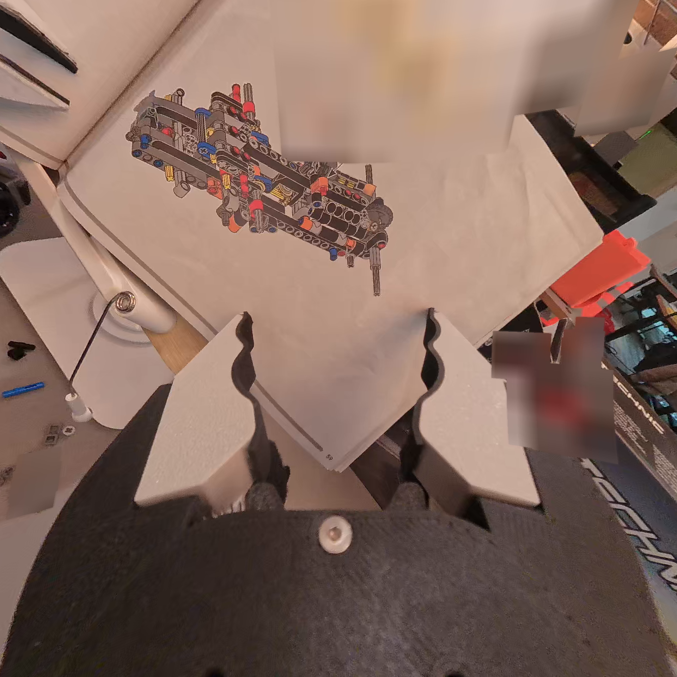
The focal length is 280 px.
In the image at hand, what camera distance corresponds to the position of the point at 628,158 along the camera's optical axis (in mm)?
4386

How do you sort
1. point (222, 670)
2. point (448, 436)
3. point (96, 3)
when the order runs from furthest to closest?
point (96, 3) → point (448, 436) → point (222, 670)

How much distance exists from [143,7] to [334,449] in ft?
0.799

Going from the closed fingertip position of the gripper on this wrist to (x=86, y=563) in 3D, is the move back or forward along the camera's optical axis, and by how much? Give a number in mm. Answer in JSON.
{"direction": "back", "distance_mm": 104}

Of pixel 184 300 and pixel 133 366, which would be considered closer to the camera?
pixel 184 300

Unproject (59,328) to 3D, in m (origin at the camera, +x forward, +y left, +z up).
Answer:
(0.270, 0.265, 0.010)

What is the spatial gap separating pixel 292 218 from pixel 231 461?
11.6cm

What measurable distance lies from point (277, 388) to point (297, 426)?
0.022m

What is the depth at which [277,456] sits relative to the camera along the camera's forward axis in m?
0.310

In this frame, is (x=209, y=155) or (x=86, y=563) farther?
(x=209, y=155)

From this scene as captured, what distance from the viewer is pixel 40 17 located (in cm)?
12.9

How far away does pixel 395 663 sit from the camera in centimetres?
3.7

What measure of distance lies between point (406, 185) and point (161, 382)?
288 millimetres

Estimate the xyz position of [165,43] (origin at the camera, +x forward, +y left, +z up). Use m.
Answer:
(0.152, 0.092, 0.157)

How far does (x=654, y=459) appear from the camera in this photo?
16.1 centimetres

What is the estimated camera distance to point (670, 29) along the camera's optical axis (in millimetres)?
3605

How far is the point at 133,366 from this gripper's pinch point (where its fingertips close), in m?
0.249

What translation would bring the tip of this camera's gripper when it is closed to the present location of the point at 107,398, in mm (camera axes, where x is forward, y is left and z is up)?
(109, 214, -70)

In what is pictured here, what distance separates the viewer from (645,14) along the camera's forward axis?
387.1 centimetres

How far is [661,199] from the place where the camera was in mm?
4217

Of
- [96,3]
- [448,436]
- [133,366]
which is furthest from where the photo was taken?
[133,366]

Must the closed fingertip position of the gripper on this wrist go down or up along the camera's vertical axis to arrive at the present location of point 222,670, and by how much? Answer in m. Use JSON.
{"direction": "down", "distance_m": 0.058}

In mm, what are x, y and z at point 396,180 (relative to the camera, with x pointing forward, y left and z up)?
(139, -28, 77)

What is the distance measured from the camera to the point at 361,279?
142 mm

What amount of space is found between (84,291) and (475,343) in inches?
14.56

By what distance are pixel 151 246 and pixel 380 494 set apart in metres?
0.327
